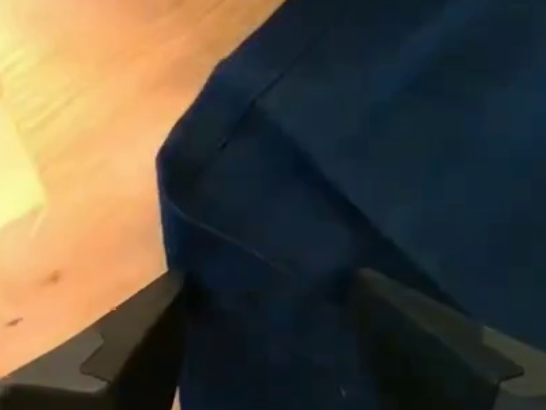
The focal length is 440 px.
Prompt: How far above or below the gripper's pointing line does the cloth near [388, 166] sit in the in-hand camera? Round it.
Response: up by 0.03 meters

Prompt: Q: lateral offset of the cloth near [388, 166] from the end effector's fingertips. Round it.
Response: right by 0.03 meters

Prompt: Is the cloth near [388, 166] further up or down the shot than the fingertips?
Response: up

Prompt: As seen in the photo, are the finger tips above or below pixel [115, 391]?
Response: above

